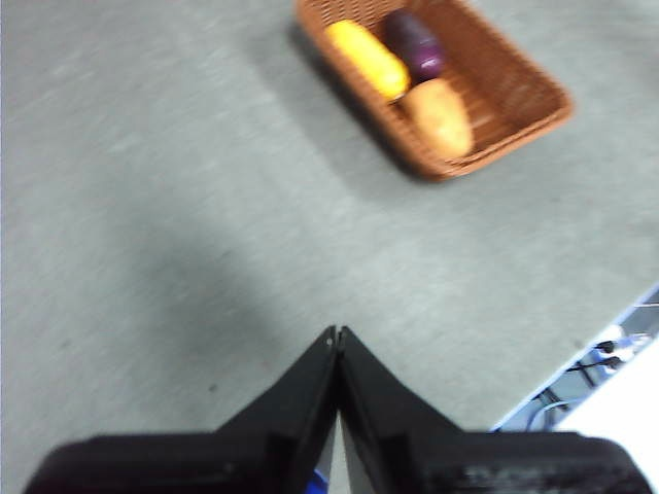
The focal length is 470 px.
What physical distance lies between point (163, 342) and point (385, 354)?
184 millimetres

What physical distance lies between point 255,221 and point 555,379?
301 mm

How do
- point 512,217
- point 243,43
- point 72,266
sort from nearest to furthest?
point 72,266
point 512,217
point 243,43

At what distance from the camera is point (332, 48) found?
0.496m

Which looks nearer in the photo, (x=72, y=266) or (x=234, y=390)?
(x=234, y=390)

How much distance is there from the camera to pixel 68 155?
1.531 ft

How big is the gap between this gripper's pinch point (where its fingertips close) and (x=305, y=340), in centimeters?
26.8

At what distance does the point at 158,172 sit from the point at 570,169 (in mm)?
439

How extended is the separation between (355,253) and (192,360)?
171 millimetres

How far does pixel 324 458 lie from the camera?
0.104 meters

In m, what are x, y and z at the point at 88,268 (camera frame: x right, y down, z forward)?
(-0.217, 0.018, 0.409)

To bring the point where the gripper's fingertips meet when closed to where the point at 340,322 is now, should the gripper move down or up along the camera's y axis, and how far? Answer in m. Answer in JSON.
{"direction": "down", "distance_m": 0.038}

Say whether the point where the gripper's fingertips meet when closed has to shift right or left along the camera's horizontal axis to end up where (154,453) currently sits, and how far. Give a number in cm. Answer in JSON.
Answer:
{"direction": "left", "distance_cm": 2.1}

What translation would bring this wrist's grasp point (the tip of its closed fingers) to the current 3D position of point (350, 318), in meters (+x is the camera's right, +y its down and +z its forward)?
(0.012, 0.035, 0.275)

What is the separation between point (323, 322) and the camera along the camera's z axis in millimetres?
404

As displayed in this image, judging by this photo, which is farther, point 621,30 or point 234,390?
point 621,30

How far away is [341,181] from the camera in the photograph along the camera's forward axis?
481mm

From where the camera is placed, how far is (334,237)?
1.467 ft

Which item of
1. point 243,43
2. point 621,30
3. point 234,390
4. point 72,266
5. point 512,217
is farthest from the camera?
point 621,30

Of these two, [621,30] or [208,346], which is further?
[621,30]

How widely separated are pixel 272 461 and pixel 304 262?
0.374 metres

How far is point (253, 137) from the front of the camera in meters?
0.500

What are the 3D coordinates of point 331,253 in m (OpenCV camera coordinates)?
(-0.006, 0.006, 0.438)

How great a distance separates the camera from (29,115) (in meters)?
0.487

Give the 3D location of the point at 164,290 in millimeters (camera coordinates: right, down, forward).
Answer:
(-150, 37, 405)

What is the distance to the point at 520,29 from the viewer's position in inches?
24.87

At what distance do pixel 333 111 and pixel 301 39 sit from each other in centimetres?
12.6
